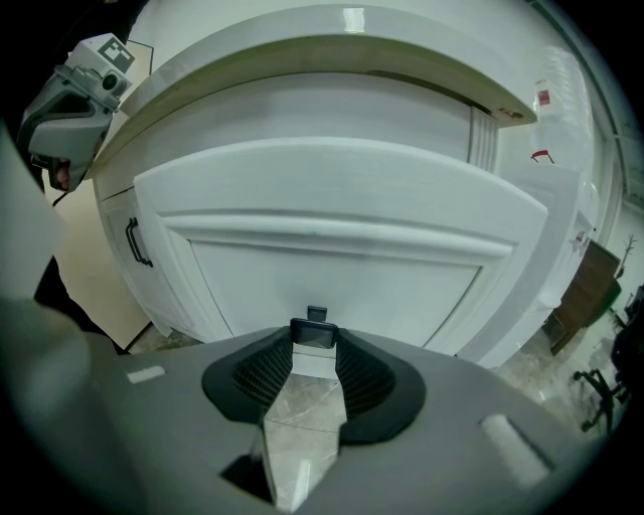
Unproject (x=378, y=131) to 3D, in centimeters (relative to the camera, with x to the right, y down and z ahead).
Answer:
(6.0, -12.1, 11.9)

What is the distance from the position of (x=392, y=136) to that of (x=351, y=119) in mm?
44

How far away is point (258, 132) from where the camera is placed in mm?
129

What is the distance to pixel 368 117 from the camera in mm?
113

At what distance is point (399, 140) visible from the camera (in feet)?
0.392

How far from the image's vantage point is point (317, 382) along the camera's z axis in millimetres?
479

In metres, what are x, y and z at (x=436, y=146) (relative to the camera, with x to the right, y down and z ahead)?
(0.123, -0.113, 0.114)

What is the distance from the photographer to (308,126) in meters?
0.124

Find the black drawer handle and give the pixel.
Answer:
(314, 333)

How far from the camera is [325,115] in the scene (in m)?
0.117

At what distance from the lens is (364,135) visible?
4.84 inches

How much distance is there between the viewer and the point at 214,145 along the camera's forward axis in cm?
13.6
